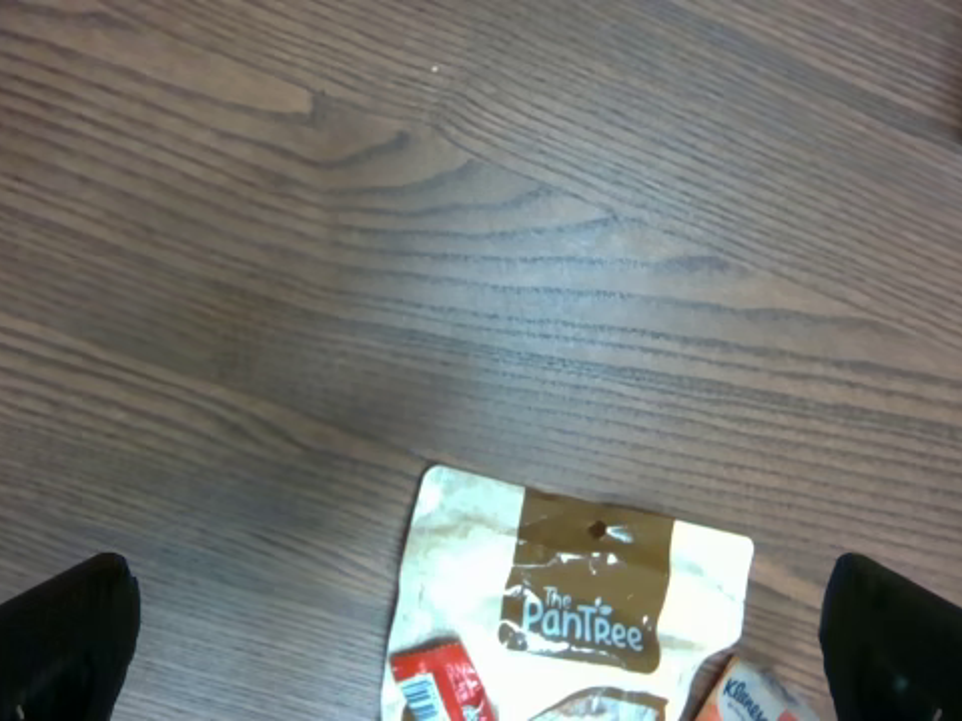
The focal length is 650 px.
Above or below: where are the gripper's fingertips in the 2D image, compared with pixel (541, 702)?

The gripper's fingertips appear above pixel (541, 702) in the 2D image.

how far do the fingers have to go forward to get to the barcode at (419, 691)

Close to 10.7 centimetres.

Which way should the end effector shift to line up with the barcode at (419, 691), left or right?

Should be left.

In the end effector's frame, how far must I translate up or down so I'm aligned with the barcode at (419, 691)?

The gripper should go 16.5 centimetres down.

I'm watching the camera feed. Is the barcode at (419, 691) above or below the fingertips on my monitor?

The barcode at (419, 691) appears below the fingertips in the image.

